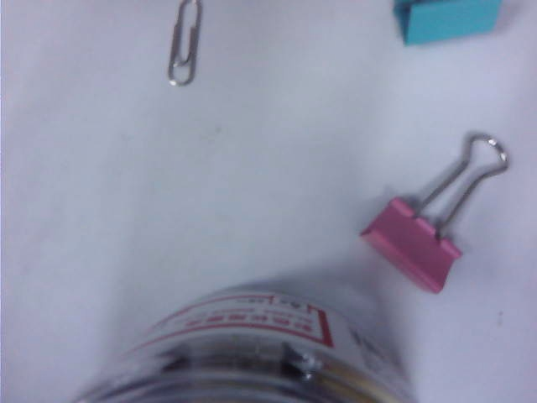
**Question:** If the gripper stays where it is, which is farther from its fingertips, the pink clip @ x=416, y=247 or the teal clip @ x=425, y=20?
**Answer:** The teal clip

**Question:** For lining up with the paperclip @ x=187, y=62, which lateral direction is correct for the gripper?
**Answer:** Left

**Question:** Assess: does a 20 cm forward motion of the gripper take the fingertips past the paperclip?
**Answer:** Yep

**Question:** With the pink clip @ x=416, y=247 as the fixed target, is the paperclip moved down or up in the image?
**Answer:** Down

